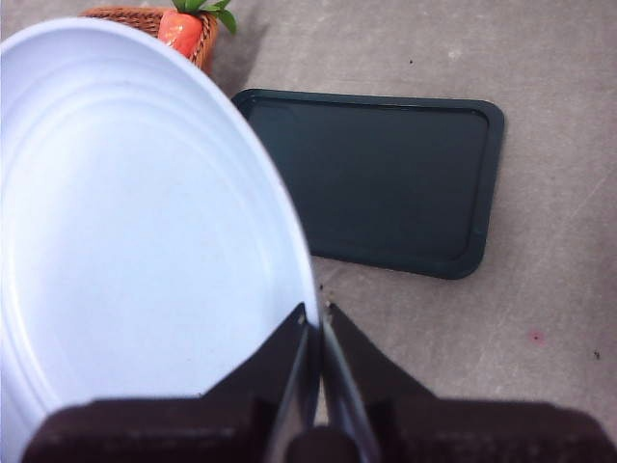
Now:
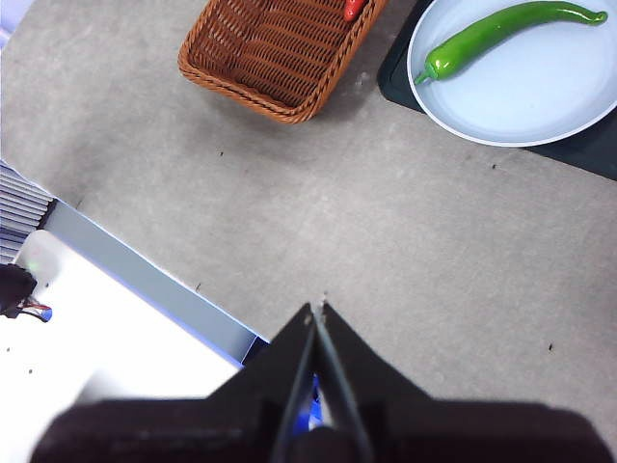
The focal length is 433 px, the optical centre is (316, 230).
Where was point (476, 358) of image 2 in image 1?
out of view
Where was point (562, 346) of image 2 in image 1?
out of view
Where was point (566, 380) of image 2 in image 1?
out of view
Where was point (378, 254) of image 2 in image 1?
hidden
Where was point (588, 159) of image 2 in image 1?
[413, 261]
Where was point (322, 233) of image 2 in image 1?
hidden
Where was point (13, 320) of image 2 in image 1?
out of view
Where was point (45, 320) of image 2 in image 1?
out of view
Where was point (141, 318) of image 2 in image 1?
out of view
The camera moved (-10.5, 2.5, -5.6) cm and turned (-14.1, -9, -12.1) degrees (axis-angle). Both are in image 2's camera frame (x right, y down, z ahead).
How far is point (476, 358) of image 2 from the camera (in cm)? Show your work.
Same point in image 1: out of view, so can't triangulate
Depth ≈ 37.3 cm
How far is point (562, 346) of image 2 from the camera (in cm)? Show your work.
Same point in image 1: out of view, so can't triangulate
Depth ≈ 35.3 cm
